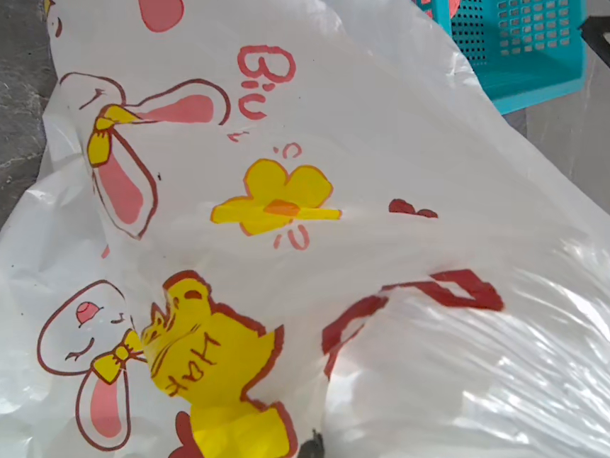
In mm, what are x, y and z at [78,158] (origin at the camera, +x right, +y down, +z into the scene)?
(-102, -31, 220)

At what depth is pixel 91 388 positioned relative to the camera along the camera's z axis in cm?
22.2

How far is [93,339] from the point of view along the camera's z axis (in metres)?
0.23

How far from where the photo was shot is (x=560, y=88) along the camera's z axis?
0.48 metres

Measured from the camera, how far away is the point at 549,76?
20.30 inches

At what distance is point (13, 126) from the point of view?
22.7cm

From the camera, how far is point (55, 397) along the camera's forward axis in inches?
8.71

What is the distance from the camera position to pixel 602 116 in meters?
0.69

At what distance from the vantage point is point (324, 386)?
3.96 inches

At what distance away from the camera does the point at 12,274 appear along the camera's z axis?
21.3cm
